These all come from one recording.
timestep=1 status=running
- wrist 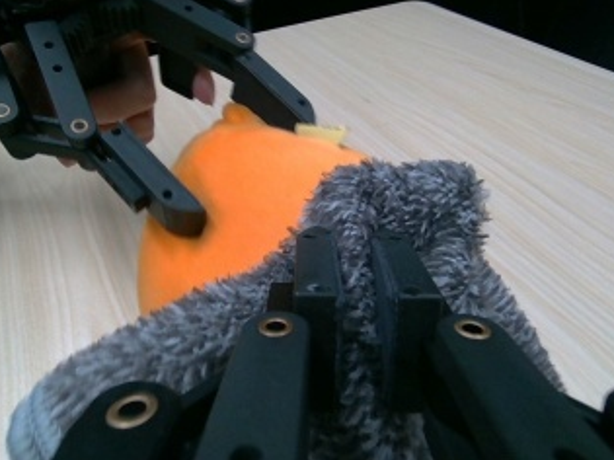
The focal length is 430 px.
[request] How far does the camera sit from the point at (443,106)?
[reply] 39.4 centimeters.
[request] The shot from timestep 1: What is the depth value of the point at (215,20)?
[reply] 16.3 centimeters.
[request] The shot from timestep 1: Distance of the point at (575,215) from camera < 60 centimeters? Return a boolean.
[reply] True
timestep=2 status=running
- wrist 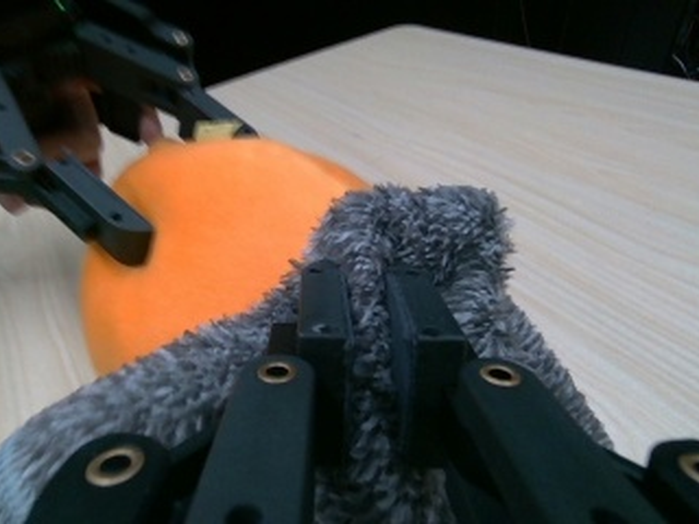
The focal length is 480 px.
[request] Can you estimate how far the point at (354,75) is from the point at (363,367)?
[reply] 48.6 centimeters.
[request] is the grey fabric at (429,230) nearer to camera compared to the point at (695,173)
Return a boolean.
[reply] True
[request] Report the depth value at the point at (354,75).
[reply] 51.7 centimeters.
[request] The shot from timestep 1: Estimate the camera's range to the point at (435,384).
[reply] 6.7 centimeters.
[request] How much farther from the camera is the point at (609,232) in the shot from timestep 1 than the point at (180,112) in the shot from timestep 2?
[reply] 8.9 centimeters.
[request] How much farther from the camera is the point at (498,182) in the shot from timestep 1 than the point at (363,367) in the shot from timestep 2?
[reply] 22.5 centimeters.
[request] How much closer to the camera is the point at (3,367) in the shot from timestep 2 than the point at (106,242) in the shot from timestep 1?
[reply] 4.0 centimeters.
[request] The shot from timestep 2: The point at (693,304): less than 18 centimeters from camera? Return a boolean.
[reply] False
